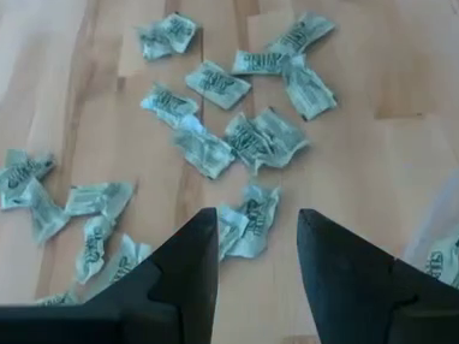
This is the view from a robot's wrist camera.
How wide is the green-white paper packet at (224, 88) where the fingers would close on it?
Around 1.1 inches.

